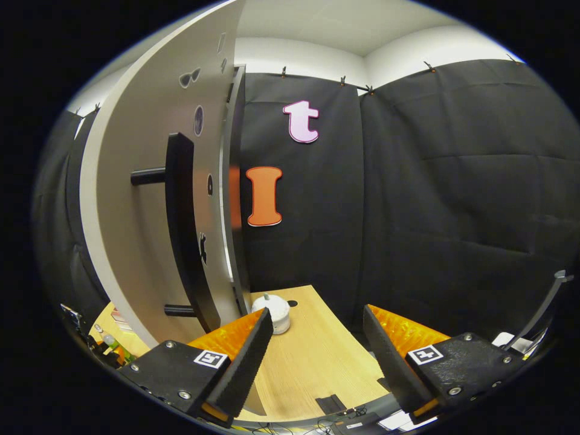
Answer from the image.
Depth of point 365,351 from the viewer?
A. 77.4 inches
B. 37.2 inches
C. 17.9 inches
C. 17.9 inches

How far from point 237,255 is point 307,136?
A. 33.7 inches
B. 48.3 inches
A. 33.7 inches

How long would a straight line from point 341,314 to point 365,351 be?
A. 21.5 inches
B. 32.3 inches
C. 14.2 inches
D. 9.4 inches
B. 32.3 inches

how much behind point 237,255 is point 341,314
A. 28.8 inches
B. 6.1 inches
C. 13.3 inches
A. 28.8 inches

Is the gap between the camera and point 307,136 smaller than 82 inches?
A. Yes
B. No
A. Yes

How much more remote from the camera is point 425,278 than point 457,186?
A. 6.1 inches
B. 3.9 inches
C. 14.4 inches
D. 9.3 inches
A. 6.1 inches

